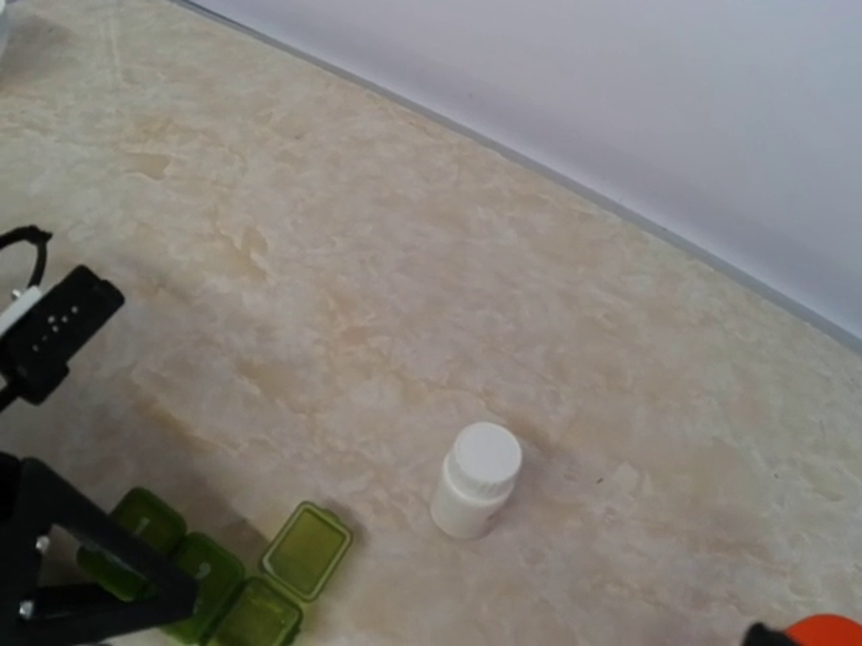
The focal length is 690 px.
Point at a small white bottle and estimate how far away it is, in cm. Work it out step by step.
Location: (482, 460)
Edges: (443, 465), (508, 497)
Size in the image = sqrt((508 - 443)^2 + (497 - 465)^2) = 72 px
True size: about 3.1 cm
Distance from the camera = focal length * true size / size in the image = 690 * 3.1 / 72 = 29.7 cm
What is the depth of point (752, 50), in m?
0.41
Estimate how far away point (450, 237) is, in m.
0.45
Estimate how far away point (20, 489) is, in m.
0.19
